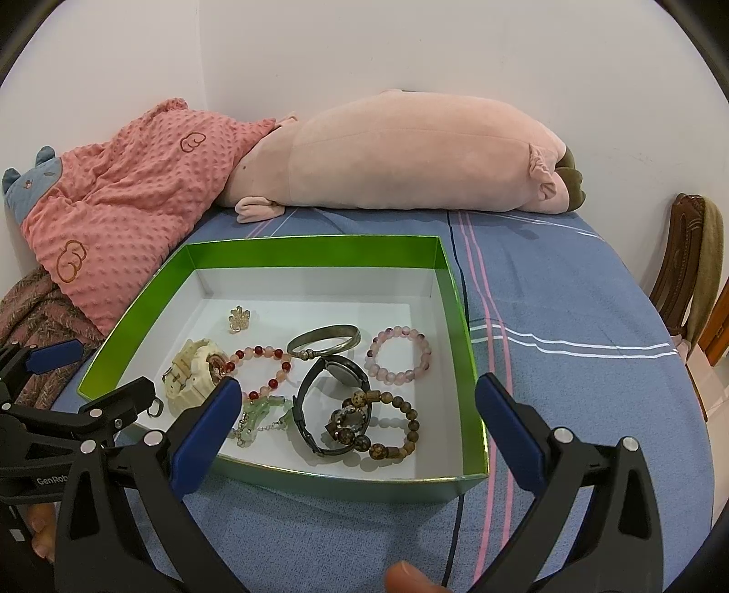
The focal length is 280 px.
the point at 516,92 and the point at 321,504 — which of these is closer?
the point at 321,504

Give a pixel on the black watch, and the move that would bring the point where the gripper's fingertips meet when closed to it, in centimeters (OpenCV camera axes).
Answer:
(318, 411), offset (-3.2, 4.8, 6.8)

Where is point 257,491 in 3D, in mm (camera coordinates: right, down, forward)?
(-69, 130, 148)

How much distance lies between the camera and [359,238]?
0.829 feet

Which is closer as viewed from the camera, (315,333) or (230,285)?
(315,333)

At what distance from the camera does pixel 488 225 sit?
1.368ft

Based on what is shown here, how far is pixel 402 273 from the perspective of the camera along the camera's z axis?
0.27 meters

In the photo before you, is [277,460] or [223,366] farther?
[223,366]

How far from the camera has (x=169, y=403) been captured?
0.644 ft

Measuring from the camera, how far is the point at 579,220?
1.478 ft

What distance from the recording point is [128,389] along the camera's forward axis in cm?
10.0

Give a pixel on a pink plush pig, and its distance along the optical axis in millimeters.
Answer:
[410,154], 378 millimeters

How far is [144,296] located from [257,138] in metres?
0.42

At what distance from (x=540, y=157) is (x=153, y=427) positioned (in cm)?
58.8

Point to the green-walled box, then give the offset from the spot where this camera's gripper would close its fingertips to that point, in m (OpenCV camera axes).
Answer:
[315, 248], offset (-0.044, -0.084, 0.132)

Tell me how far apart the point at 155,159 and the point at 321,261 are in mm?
420

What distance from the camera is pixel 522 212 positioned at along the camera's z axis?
46.1 centimetres

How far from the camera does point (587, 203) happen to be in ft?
1.81

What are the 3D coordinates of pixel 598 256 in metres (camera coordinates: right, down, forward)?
(0.401, -0.070, 0.342)

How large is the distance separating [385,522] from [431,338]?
158mm
